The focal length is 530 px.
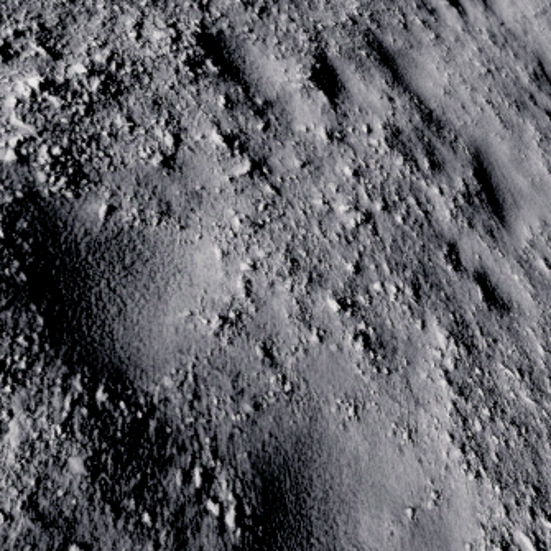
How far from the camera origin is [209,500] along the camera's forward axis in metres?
2.36

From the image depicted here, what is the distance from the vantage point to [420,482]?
2.90m

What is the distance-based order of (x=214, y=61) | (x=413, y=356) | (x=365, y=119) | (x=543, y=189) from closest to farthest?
(x=413, y=356) → (x=214, y=61) → (x=365, y=119) → (x=543, y=189)

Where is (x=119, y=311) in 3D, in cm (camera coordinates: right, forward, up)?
(-69, 261, -15)

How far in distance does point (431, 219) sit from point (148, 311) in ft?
8.12

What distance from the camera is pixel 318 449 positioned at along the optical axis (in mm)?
2723

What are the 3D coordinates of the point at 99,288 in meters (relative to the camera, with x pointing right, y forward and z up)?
(-0.78, 2.62, -0.04)

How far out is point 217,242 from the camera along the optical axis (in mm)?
3065

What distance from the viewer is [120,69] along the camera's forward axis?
3.38 m

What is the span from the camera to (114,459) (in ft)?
7.48

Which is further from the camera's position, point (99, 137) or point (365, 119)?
point (365, 119)

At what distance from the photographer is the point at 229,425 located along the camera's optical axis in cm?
257

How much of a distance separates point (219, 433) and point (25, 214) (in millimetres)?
1344

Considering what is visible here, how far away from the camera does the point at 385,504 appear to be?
275 cm

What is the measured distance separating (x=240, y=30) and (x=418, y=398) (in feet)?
10.3

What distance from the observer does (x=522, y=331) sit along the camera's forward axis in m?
3.99

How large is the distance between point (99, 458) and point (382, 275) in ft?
6.65

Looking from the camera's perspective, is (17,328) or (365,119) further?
(365,119)

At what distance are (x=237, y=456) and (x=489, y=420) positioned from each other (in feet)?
5.78

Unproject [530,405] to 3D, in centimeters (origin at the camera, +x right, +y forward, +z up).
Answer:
(182, 361, -92)

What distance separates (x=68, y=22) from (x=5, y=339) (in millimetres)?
2113

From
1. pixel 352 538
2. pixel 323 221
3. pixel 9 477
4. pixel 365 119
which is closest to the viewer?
pixel 9 477

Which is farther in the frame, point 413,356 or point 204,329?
point 413,356
